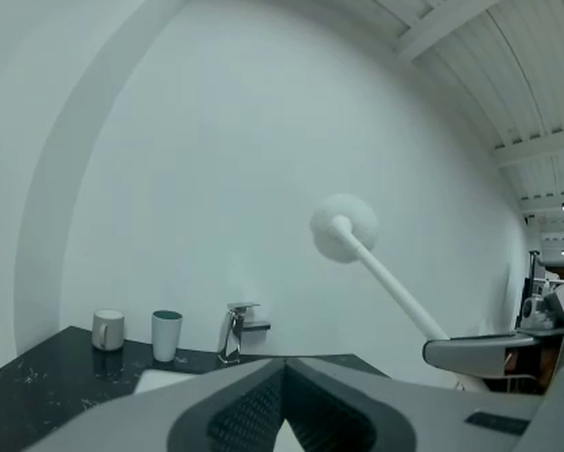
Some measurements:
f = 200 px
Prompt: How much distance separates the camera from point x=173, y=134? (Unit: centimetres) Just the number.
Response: 61.6

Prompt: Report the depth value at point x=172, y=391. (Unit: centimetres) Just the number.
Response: 5.6

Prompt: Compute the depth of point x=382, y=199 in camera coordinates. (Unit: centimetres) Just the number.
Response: 86.5

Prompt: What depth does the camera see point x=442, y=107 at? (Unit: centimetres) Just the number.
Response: 114.8

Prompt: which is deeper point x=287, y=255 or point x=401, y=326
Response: point x=401, y=326

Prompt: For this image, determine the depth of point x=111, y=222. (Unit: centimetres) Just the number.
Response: 53.0

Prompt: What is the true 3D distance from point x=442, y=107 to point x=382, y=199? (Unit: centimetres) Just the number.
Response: 104.9

